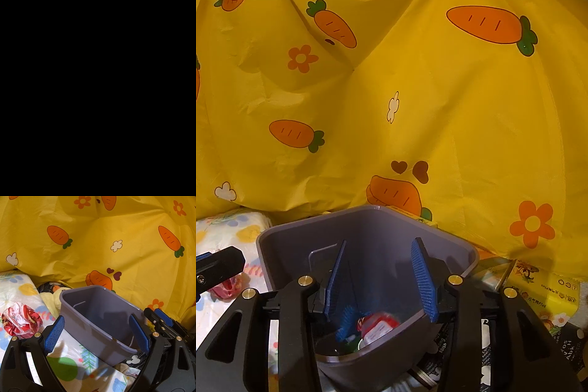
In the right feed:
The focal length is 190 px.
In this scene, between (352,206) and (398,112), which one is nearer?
(398,112)

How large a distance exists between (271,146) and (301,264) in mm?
362

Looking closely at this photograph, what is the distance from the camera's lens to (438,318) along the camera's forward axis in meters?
0.064

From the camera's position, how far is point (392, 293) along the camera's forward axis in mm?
360

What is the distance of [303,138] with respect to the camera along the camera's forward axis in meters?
0.489

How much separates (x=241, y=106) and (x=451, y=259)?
618 mm

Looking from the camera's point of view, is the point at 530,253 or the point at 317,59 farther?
the point at 317,59

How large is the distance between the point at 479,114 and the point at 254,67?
0.575 meters

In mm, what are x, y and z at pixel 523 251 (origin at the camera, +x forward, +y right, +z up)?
(271, 236, -96)

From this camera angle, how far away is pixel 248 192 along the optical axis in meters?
0.411

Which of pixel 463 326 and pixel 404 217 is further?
pixel 404 217

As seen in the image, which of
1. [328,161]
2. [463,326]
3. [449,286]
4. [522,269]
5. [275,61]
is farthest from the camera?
[328,161]

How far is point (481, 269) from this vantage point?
28.1 cm

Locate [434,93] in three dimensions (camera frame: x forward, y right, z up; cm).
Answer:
(31.1, 8.1, 18.8)

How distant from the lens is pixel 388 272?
1.190ft

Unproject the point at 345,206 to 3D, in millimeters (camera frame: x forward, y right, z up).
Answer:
(615, -151, -33)

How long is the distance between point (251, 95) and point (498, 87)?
0.583 m

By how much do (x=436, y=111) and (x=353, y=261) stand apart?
0.328m

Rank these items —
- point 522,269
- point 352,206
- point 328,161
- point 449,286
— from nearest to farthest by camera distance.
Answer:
point 449,286, point 522,269, point 328,161, point 352,206

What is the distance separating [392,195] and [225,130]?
0.489 metres

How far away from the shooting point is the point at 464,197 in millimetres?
348

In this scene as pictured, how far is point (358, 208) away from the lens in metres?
0.353

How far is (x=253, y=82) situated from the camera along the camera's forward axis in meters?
0.359
